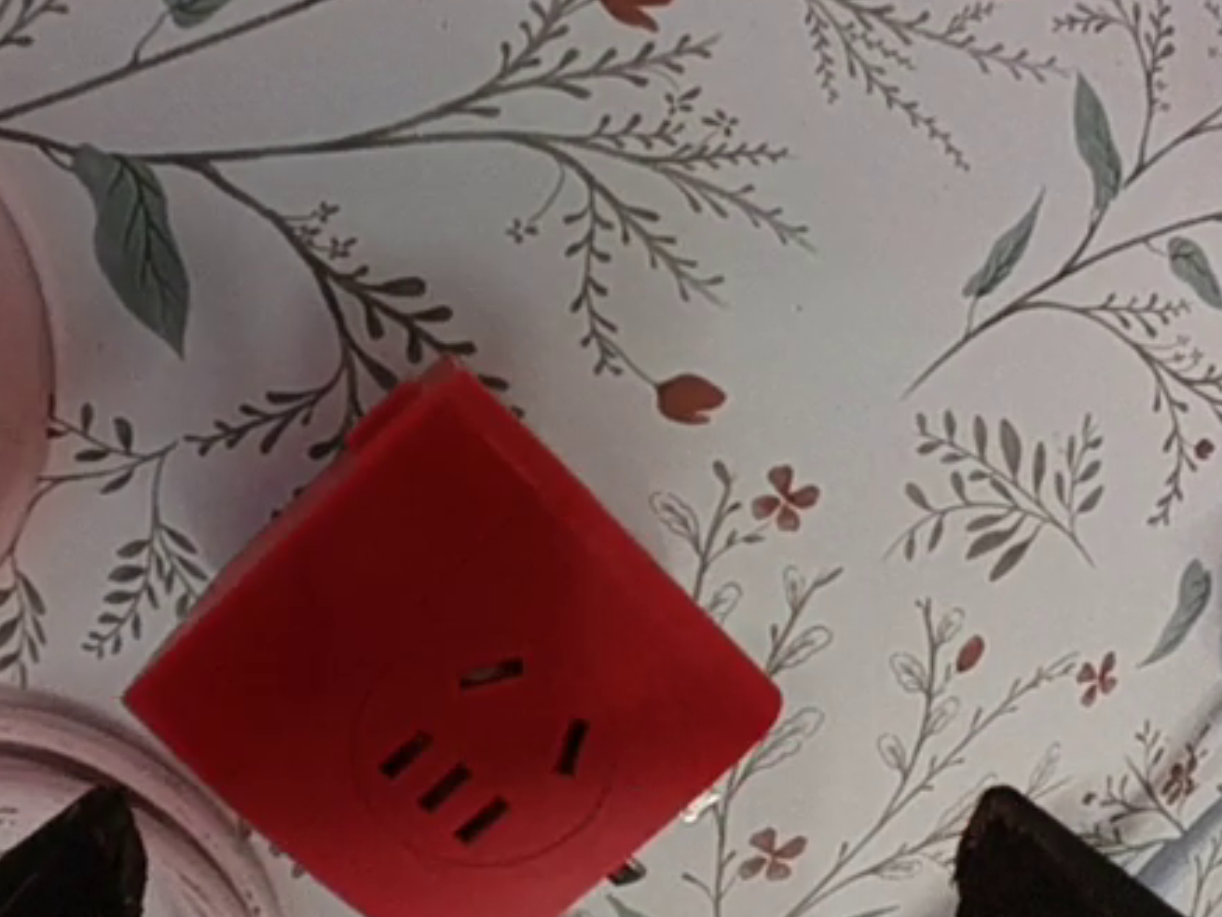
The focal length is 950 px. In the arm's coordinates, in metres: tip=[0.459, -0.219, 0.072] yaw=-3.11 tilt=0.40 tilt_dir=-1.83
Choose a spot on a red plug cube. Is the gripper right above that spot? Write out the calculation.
Red plug cube: pixel (448, 689)
Spot straight below the gripper: (538, 806)
Gap right in the picture ≈ -0.011 m
Gap up in the picture ≈ 0.015 m
Picture right, in the arm's axes = (cos(yaw), sin(yaw)) = (cos(-3.11), sin(-3.11)) = (-1.000, -0.032)
Picture up, in the arm's axes = (-sin(yaw), cos(yaw)) = (0.032, -1.000)
Move = gap right * picture right + gap up * picture up = -0.011 * (-1.000, -0.032) + 0.015 * (0.032, -1.000) = (0.011, -0.015) m
New position = tip + move = (0.459, -0.219) + (0.011, -0.015) = (0.470, -0.234) m
Length of the move = sqrt(0.011^2 + (-0.015)^2) = 0.019 m
Lined up (within 0.02 m)? 0.019 < 0.02, so yes
